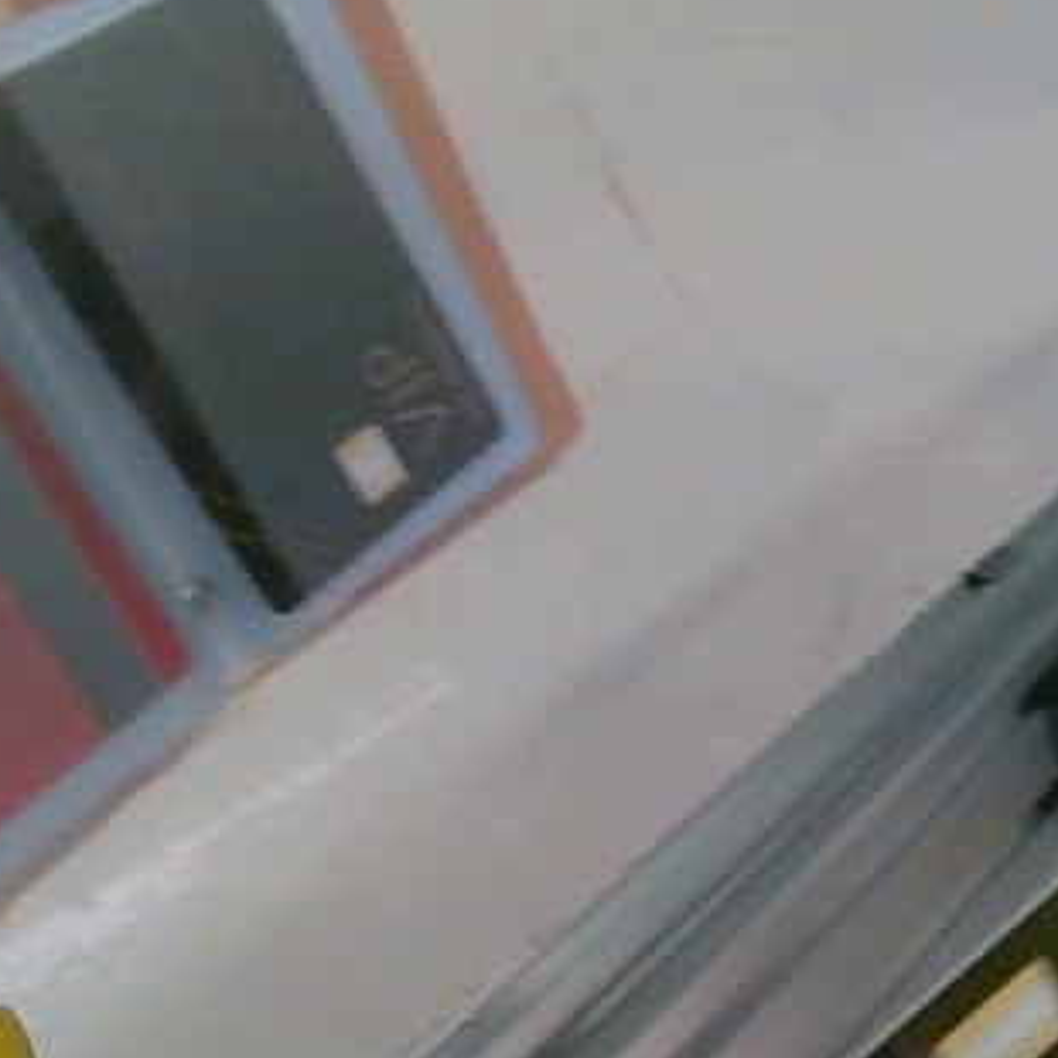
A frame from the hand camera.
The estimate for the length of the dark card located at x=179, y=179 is 3 in.
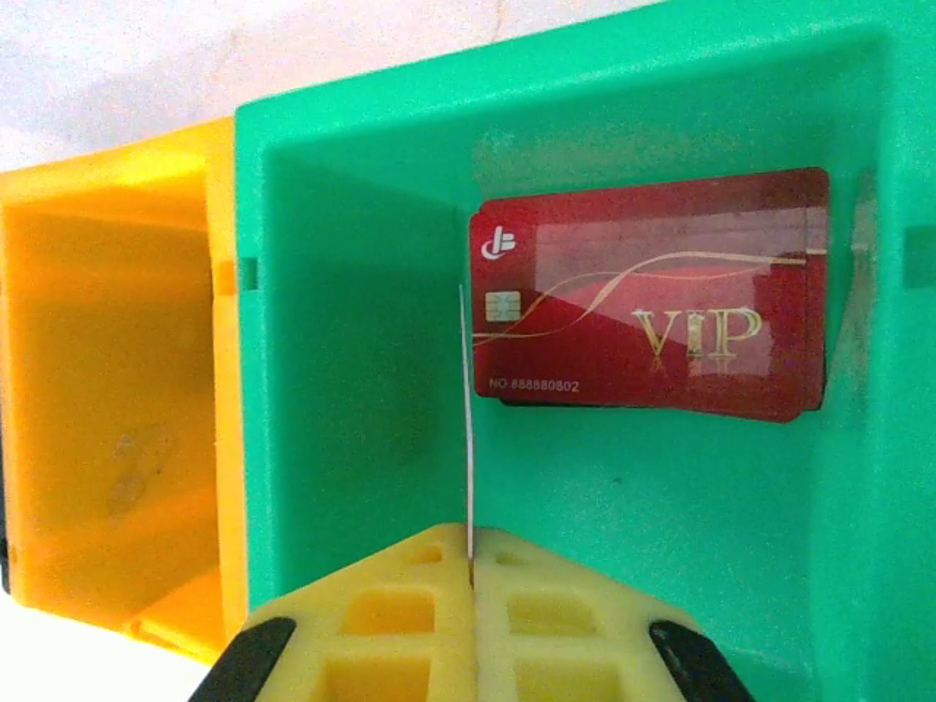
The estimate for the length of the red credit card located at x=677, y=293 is 3 in.
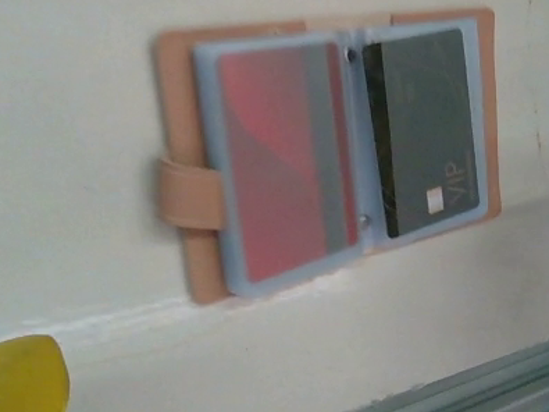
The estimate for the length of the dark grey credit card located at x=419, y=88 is 3 in.
